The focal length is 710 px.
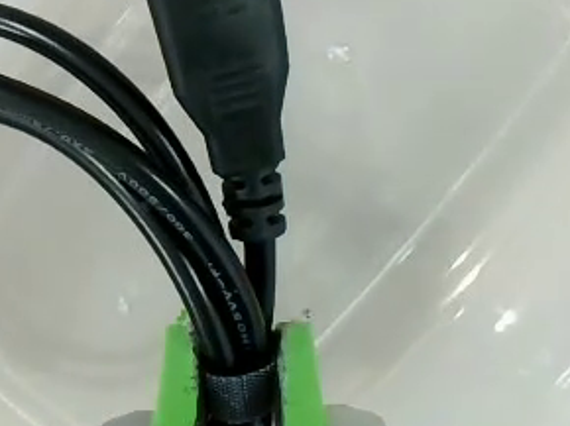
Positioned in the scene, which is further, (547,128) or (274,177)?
(547,128)

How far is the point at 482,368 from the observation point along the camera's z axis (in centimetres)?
25.9

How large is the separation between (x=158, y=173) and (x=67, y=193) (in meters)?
0.120

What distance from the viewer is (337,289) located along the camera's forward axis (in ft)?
0.810

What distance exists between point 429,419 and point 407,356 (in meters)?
0.029

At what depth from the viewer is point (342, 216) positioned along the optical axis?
24.1 cm

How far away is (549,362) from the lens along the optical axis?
0.258m

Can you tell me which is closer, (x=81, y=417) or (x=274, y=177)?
(x=274, y=177)

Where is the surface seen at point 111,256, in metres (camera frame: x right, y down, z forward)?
(-0.060, 0.015, 0.242)

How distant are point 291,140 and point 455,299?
8.3cm

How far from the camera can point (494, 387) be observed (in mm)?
261

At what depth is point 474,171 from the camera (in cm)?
23.9

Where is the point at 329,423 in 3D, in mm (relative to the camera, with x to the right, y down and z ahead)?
(8, 36, 119)

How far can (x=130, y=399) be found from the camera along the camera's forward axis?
25.5 cm

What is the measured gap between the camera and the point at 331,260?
0.244 metres

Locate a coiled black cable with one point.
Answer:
(79, 134)

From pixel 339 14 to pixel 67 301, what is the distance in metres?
0.137

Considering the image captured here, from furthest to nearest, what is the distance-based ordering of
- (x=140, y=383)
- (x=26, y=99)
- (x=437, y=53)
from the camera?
(x=140, y=383)
(x=437, y=53)
(x=26, y=99)
